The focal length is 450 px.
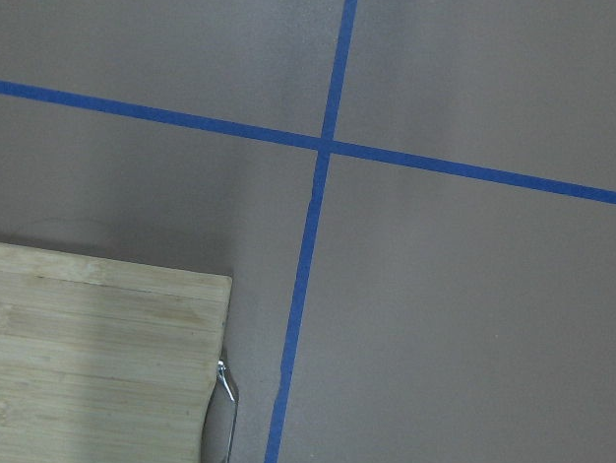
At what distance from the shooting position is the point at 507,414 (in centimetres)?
36.9

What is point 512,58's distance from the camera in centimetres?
37.1

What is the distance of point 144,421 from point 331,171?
0.774 feet

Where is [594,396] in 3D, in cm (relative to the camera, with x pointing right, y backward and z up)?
(23.7, -37.3, -13.6)

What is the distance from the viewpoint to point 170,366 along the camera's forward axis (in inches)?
13.33

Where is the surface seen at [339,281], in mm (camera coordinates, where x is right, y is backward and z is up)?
(26, -363, -40)

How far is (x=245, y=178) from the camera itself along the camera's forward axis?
0.360 meters

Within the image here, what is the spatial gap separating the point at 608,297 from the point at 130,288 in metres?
0.382

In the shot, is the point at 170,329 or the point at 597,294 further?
the point at 597,294

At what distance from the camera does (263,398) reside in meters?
0.359

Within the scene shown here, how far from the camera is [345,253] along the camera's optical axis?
36.4 cm

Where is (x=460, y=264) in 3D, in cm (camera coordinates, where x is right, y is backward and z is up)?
(12.3, -36.8, -2.7)

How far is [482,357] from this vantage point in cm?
36.8

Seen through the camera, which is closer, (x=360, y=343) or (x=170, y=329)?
(x=170, y=329)

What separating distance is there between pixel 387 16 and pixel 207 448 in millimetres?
372

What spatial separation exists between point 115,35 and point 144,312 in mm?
216

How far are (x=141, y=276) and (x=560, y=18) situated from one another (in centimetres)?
39.5

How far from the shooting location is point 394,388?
0.365m

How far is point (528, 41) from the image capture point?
37.2cm

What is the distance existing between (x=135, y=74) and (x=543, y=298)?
1.226 feet
